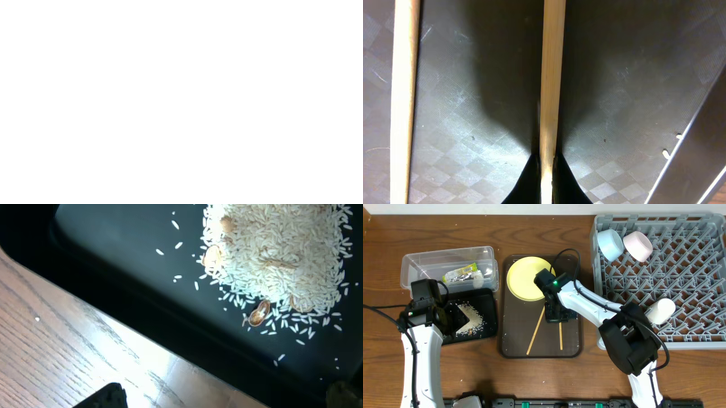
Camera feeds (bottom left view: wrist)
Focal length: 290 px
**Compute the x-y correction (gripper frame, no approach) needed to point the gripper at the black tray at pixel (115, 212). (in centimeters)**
left by 7.5 / up by 3.4

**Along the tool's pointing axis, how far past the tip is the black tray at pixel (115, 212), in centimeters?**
13.4

